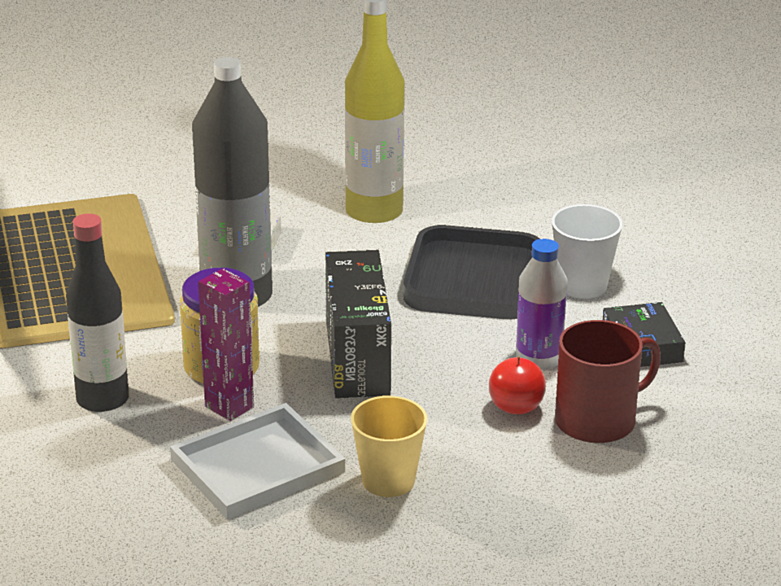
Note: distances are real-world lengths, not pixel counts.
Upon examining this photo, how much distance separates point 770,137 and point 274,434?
96.7cm

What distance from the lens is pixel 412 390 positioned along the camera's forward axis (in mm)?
2253

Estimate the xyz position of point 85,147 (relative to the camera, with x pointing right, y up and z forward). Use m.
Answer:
(-0.421, 0.201, 2.734)

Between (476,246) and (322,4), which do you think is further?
(322,4)

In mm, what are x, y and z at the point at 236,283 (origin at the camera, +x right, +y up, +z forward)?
(-166, 10, 2128)

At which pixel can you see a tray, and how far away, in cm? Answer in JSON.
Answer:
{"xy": [467, 271], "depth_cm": 246.3}

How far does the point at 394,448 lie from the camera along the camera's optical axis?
2041 mm

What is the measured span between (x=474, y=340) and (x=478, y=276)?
13.9cm

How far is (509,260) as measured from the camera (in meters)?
2.485

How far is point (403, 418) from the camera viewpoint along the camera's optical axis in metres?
2.105

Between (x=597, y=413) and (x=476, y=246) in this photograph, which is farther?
(x=476, y=246)

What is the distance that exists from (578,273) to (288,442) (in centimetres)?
45.1

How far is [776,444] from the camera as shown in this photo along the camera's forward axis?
217.1cm

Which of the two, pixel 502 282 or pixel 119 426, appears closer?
pixel 119 426

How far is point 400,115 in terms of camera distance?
2503 mm

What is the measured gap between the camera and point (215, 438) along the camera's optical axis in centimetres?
215.4

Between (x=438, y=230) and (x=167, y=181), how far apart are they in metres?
0.392

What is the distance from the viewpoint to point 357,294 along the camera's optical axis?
2.241 meters
